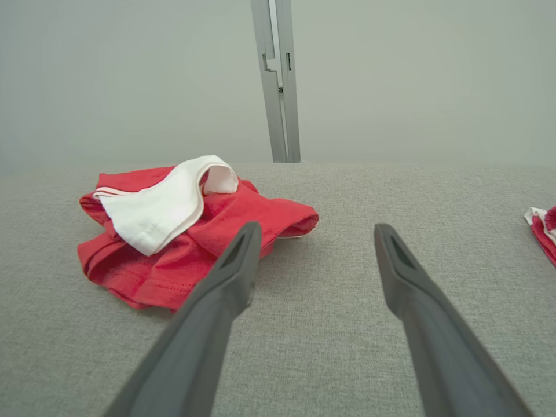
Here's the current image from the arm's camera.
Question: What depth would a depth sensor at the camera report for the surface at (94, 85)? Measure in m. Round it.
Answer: Depth: 0.76 m.

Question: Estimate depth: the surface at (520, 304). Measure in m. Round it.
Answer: I'd estimate 0.19 m.

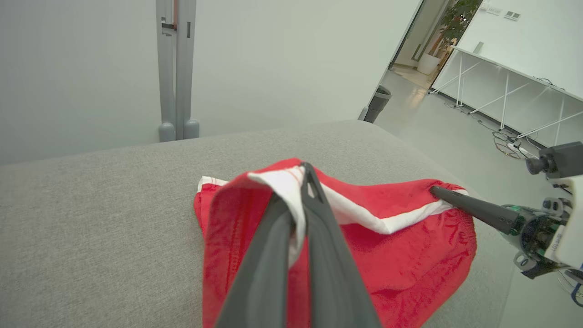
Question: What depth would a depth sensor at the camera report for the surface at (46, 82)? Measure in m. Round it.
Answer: Depth: 0.41 m.

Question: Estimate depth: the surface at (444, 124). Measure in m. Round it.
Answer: I'd estimate 2.74 m.

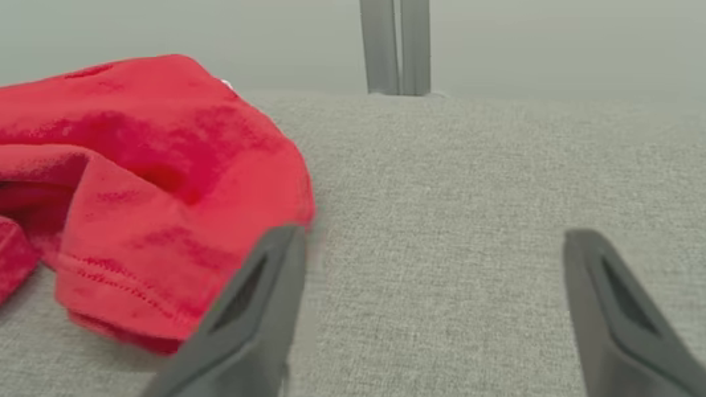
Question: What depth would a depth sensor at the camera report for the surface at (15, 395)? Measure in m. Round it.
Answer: Depth: 0.25 m.

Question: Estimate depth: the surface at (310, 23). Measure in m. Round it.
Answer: I'd estimate 0.74 m.

